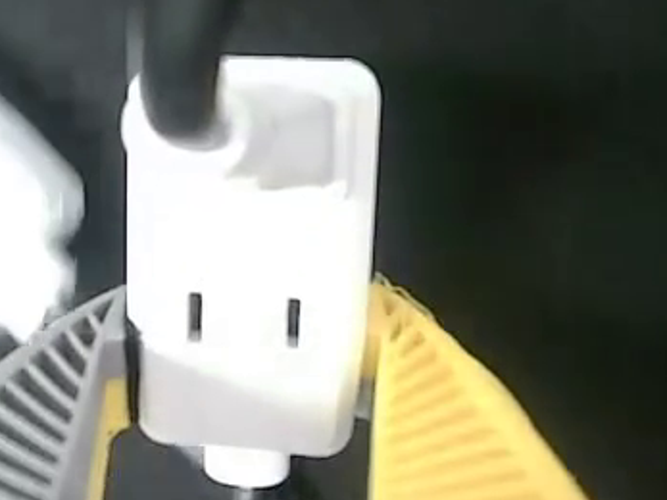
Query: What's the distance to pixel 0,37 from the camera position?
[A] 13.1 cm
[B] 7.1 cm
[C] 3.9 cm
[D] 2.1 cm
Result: [A] 13.1 cm
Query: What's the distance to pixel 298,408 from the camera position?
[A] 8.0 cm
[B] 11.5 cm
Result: [B] 11.5 cm
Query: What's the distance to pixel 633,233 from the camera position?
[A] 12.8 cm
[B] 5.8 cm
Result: [A] 12.8 cm
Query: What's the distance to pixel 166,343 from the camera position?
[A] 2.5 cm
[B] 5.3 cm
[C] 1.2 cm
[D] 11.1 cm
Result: [D] 11.1 cm
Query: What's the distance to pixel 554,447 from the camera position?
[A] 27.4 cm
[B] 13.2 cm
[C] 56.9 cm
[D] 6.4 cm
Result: [B] 13.2 cm
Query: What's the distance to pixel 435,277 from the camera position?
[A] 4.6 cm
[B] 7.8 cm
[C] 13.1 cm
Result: [C] 13.1 cm
